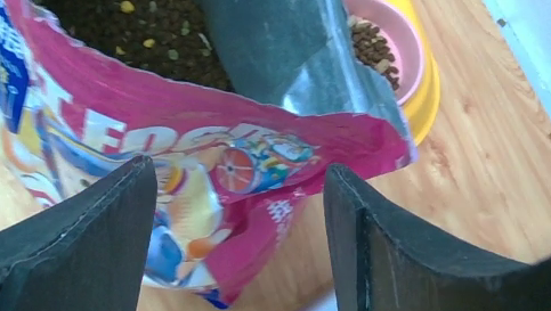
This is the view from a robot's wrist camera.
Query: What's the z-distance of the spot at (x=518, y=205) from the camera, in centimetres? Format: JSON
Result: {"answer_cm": 51.8}
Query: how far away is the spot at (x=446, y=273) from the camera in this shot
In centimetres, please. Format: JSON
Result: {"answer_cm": 6.1}
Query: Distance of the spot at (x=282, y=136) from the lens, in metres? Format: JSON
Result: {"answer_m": 0.183}
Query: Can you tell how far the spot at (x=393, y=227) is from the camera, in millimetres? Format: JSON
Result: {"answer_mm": 94}
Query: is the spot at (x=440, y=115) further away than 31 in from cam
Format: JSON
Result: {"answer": false}
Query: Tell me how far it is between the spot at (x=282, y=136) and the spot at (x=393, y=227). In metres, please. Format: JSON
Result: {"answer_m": 0.093}
